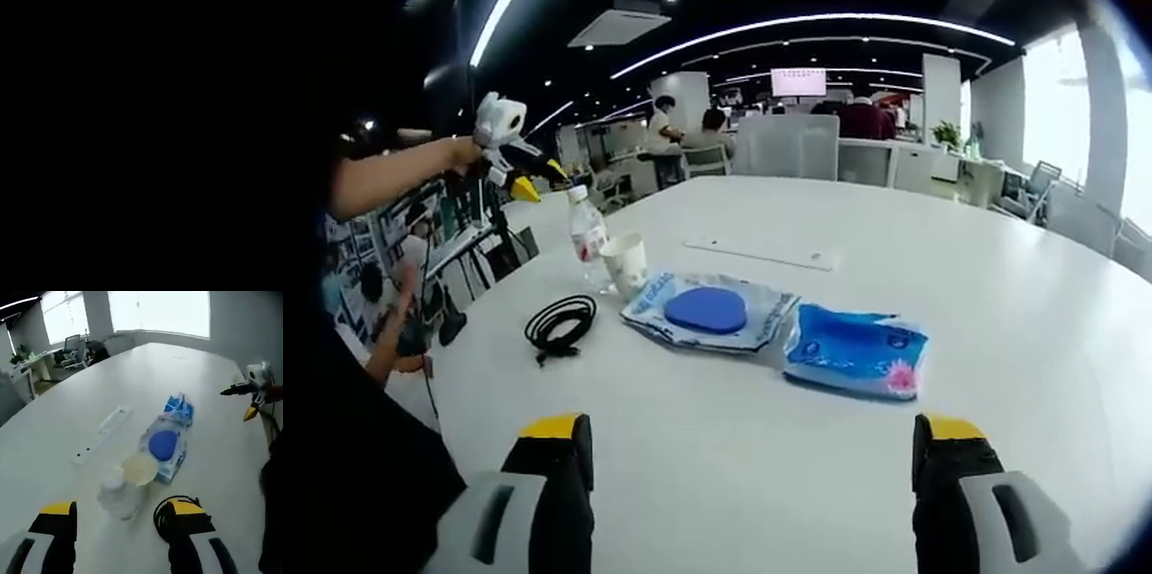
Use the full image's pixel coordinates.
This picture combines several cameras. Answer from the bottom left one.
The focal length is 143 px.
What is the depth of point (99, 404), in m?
0.589
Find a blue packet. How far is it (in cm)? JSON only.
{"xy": [179, 409], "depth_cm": 47.8}
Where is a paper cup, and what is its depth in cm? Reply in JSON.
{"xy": [139, 467], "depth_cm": 28.1}
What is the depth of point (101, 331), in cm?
215.9
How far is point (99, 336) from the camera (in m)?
2.235
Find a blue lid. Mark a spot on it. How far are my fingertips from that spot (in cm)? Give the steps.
Where the fingertips would meet: at (126, 489), depth ≈ 12.4 cm
Blue lid: at (164, 445), depth ≈ 38.4 cm
Ahead = object depth - fingertip depth = 38.4 - 12.4 = 26.0 cm
Right of the fingertips ≈ 10.0 cm
Down from the fingertips ≈ -2.1 cm
Total distance = sqrt(ahead^2 + right^2 + down^2) = sqrt(26.0^2 + 10.0^2 + (-2.1)^2) = 27.9 cm
